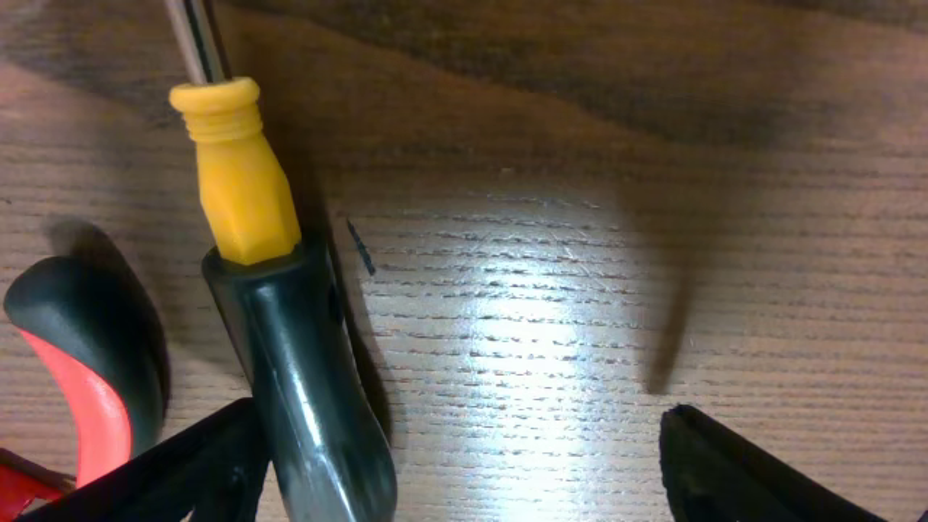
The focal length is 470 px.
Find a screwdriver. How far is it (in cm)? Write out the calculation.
Location: (266, 266)
Edges: (207, 281), (325, 245)
Size in the image = √((325 - 207)² + (281 - 245)²) = 123 px
Physical size ≈ 1.8 cm
Distance = focal length × physical size / size in the image = 470 × 1.8 / 123 = 6.9 cm
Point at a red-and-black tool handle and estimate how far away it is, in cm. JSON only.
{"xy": [79, 316], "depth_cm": 7.7}
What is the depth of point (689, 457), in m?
0.084
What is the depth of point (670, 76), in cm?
6.9
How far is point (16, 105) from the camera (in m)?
0.071
